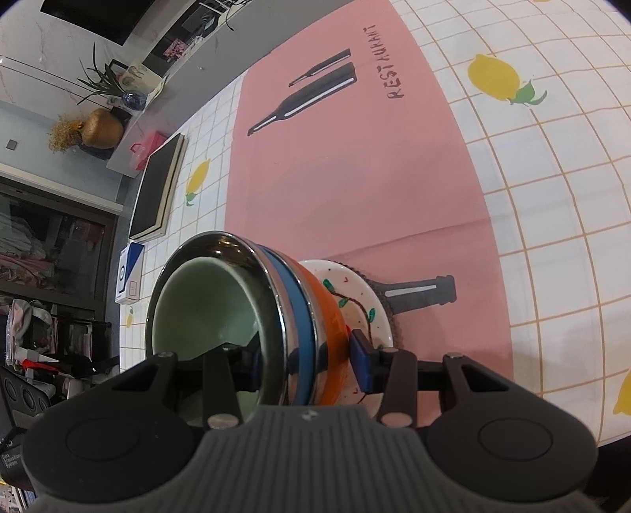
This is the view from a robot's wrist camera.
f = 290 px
Question: depth of the surface at 303,321
In metres, please.
Answer: approx. 0.119 m

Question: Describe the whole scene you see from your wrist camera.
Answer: The view is turned sideways and shows a table with a white checked tablecloth printed with lemons, and a pink placemat on top. Nested bowls sit near your black gripper, next to a patterned white dish and a dark-handled utensil. In the background there are a plant, a round vase with dried stems and a cluttered area behind a dark-framed opening.

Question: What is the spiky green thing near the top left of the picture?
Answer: A potted plant

Question: Need the closer of the point seen at 363,300 and the surface at 98,343 to the camera.
Answer: the point seen at 363,300

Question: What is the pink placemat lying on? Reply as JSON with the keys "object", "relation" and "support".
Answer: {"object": "pink placemat", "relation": "on", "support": "table covered with a checked lemon-print tablecloth"}

